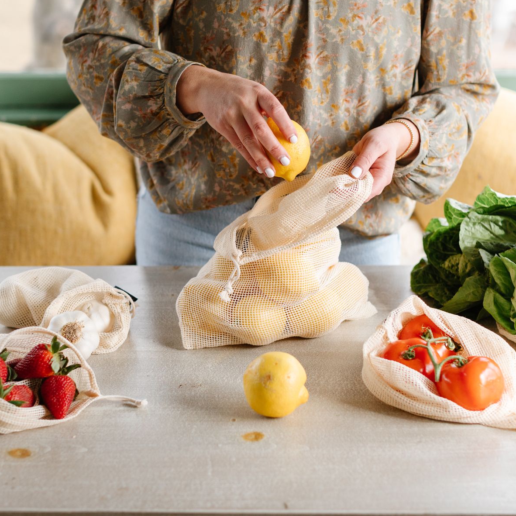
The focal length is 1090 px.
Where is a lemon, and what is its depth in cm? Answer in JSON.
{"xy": [287, 275], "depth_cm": 128.8}
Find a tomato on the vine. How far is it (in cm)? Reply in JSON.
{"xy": [417, 354], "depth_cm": 120.8}
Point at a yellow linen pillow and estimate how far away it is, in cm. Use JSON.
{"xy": [23, 193], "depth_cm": 210.5}
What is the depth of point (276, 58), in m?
1.466
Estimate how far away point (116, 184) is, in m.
2.212
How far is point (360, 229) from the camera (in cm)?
155.7
